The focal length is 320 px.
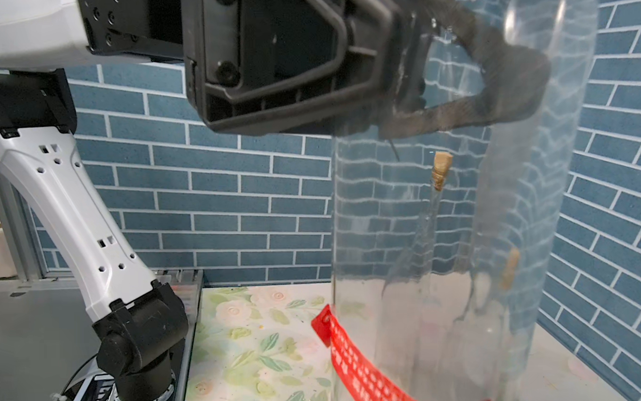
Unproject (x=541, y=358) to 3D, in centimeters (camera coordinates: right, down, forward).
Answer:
(43.0, 28.4, 56.6)

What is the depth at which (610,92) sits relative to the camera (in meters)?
0.609

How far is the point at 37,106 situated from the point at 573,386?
2.789 ft

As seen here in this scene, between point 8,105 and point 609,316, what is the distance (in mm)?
927

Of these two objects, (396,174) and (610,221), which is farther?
(610,221)

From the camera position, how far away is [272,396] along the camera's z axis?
0.435m

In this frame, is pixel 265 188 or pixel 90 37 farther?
pixel 265 188

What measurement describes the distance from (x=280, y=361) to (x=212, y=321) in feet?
0.500

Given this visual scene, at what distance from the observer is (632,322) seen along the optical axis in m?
0.525

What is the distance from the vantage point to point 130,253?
0.386m

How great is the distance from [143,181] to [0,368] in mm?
330

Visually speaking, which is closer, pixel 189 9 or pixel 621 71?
pixel 189 9

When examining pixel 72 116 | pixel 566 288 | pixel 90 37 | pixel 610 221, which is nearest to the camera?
pixel 90 37

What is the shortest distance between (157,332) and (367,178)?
34.9 cm

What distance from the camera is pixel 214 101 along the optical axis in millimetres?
121

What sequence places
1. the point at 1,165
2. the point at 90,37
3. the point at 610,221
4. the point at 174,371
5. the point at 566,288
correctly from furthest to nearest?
the point at 566,288, the point at 610,221, the point at 174,371, the point at 1,165, the point at 90,37

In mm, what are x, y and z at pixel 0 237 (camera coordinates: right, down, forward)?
(-569, 65, 592)

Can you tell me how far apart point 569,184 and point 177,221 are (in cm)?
82.6

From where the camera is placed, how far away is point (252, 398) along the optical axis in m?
0.427

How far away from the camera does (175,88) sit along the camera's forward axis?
1.956ft

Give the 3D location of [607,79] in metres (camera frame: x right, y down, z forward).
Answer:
(0.554, -0.214, 0.619)

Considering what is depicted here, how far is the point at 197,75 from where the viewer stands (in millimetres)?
126

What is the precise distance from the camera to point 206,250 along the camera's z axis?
69.5 cm
